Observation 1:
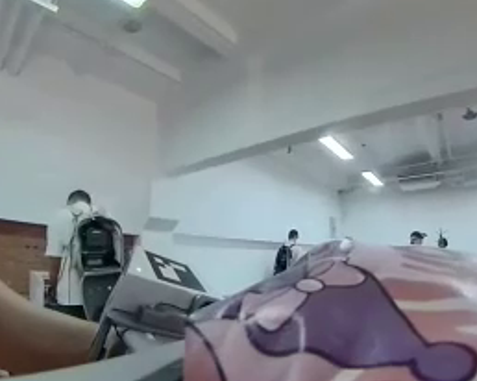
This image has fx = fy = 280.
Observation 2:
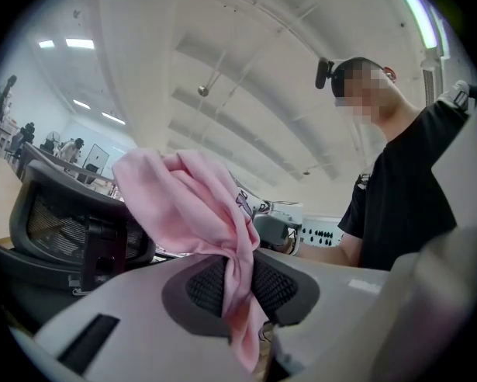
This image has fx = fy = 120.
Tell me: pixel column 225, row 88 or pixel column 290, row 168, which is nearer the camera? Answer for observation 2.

Pixel column 225, row 88 and pixel column 290, row 168 differ in depth, and the closer of them is pixel column 225, row 88.

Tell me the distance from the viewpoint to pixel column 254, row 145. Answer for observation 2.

Pixel column 254, row 145 lies at roughly 3.58 m from the camera.

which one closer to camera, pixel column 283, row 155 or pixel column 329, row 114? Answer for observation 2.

Of pixel column 283, row 155 and pixel column 329, row 114, the one in front from the camera's view is pixel column 329, row 114.

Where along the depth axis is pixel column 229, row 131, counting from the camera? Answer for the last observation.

Along the camera's viewing axis, pixel column 229, row 131 is 3.33 m out.

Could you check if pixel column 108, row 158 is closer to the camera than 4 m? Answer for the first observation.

yes

